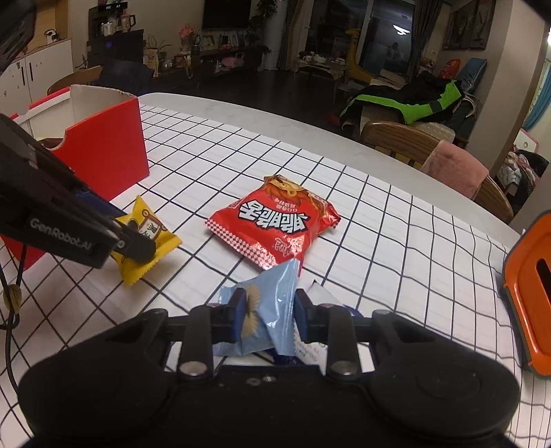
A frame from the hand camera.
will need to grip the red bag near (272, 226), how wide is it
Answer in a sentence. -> The width of the red bag near (272, 226) is 7.7 cm.
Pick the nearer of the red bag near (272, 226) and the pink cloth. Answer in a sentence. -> Of the two, the red bag near (272, 226) and the pink cloth, the one nearest the camera is the red bag.
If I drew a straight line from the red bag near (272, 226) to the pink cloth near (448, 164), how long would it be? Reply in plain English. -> Straight-line distance, the red bag near (272, 226) to the pink cloth near (448, 164): 53.1 cm.
